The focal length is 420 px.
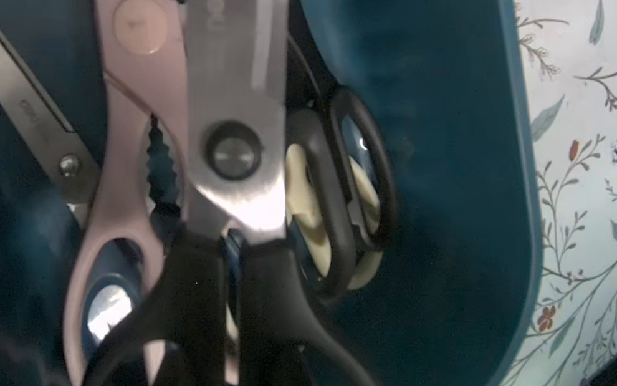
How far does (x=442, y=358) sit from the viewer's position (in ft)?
0.54

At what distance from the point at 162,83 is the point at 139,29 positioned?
0.053 feet

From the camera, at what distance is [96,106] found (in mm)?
126

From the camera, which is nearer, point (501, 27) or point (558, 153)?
point (501, 27)

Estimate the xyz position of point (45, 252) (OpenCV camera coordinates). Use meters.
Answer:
(-0.087, 0.019, 0.129)

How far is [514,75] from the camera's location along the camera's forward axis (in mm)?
129

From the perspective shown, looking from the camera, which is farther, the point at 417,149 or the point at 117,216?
the point at 417,149

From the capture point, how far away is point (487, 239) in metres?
0.16

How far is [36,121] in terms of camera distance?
11.8 centimetres

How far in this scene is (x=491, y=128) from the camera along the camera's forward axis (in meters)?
0.14

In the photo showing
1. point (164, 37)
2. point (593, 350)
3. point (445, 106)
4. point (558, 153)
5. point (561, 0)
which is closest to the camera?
point (164, 37)

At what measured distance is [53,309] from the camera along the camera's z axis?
0.435ft

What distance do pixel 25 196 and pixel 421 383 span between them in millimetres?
143

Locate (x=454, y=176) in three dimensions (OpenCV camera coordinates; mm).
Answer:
(49, -7, 162)

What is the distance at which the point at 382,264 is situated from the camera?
19.2cm

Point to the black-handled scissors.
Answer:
(237,17)

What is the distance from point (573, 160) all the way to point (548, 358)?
117mm

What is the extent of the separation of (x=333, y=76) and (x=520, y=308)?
3.76 inches
